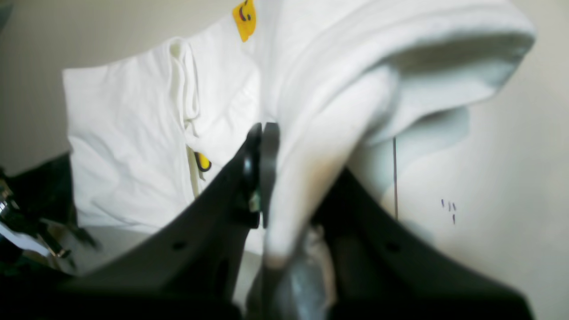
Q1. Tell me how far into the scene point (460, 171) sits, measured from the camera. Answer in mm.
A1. approximately 174mm

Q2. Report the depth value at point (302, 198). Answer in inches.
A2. approximately 3.3in

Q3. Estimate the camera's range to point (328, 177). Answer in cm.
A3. approximately 8.7cm

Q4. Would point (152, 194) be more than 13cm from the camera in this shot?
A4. yes

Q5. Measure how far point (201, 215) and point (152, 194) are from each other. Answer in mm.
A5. approximately 255mm

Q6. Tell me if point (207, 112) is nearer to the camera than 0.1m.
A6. no

